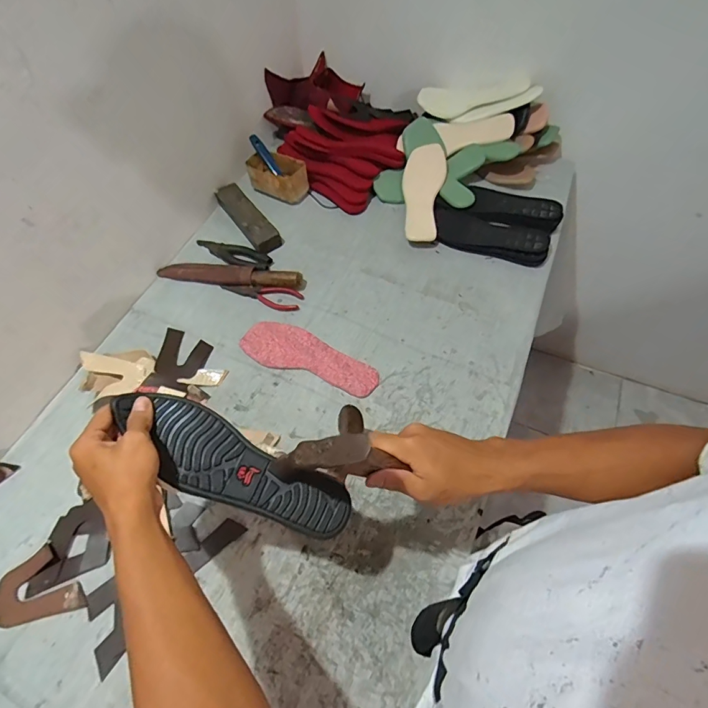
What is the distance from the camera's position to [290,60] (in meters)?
1.051

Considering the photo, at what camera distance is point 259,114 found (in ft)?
3.099

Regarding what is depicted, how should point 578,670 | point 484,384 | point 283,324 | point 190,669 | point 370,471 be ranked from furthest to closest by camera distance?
point 283,324 > point 484,384 > point 370,471 > point 190,669 > point 578,670

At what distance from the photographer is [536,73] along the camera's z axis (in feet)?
2.627

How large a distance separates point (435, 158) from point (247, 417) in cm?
62.4

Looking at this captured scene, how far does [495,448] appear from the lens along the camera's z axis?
1.381ft

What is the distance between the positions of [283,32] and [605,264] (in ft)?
3.417

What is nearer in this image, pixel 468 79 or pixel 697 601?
pixel 697 601

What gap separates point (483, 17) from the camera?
723 millimetres

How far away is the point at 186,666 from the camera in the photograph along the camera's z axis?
0.288m

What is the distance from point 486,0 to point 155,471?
2.733 feet

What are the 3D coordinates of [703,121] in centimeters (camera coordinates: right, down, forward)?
(63.1, -42.0, 77.5)

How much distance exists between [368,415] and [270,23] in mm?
951

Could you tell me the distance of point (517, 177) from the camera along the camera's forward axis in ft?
2.910

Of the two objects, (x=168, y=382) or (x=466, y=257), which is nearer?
(x=168, y=382)

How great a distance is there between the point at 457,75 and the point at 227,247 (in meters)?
0.591

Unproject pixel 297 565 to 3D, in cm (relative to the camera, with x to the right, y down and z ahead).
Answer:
(-7.3, 27.5, 55.6)

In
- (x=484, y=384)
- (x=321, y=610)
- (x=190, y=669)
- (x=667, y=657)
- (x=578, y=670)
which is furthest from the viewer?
(x=484, y=384)

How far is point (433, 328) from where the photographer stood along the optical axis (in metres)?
0.736

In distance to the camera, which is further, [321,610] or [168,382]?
[168,382]

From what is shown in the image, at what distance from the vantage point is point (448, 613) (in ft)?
1.507

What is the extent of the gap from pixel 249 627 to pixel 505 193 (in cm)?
87.1

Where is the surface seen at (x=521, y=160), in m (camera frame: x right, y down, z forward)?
(0.351, -0.405, 0.900)
